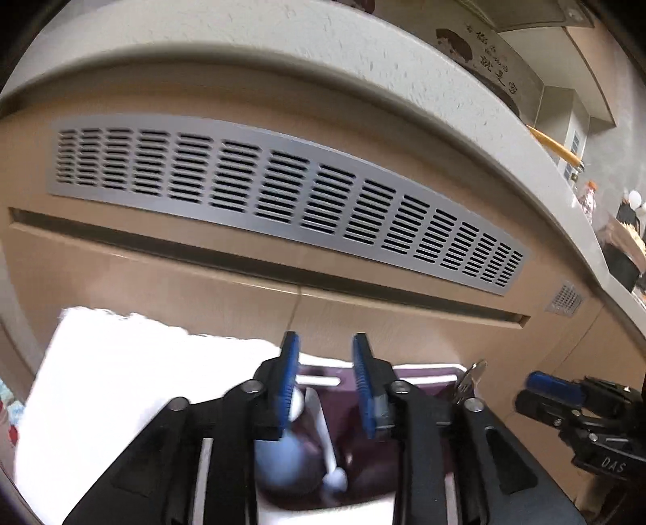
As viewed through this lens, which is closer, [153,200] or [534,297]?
[153,200]

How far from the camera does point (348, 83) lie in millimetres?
124

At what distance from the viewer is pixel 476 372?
6.64 inches

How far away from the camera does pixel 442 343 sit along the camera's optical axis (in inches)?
11.97

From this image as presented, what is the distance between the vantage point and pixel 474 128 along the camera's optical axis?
135 millimetres

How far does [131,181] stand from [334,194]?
0.534 feet

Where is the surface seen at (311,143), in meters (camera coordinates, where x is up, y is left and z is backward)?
(0.089, 0.008, -0.154)

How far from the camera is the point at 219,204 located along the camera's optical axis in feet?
0.550

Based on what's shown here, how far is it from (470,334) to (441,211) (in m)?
0.213

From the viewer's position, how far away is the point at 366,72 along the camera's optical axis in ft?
0.366

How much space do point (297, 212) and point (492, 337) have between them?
361mm

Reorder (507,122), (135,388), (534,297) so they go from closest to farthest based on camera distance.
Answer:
(507,122)
(135,388)
(534,297)

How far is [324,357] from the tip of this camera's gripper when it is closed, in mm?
161

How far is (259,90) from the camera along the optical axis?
12.8 centimetres

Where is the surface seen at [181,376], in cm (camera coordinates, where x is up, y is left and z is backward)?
(-10.0, 13.9, -19.8)

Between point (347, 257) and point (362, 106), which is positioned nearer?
point (362, 106)

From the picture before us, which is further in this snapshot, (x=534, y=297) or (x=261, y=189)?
(x=534, y=297)

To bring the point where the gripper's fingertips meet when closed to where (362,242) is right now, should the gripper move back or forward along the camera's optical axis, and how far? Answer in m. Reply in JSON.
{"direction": "forward", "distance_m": 0.072}

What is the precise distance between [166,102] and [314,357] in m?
0.287

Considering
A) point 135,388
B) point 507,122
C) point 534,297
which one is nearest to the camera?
point 507,122

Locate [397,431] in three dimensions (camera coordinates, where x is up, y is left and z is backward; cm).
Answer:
(-5.1, -2.4, -6.6)

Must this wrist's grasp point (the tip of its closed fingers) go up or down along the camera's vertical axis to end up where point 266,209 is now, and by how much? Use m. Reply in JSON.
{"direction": "up", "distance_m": 0.082}

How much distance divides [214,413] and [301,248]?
14.9 centimetres

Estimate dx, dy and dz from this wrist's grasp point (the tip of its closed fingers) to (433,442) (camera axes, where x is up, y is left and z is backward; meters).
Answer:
(-0.010, -0.030, 0.080)

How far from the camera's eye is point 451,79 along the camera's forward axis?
4.49 inches

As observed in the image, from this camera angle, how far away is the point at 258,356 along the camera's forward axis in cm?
24.9

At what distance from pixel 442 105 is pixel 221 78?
150 mm
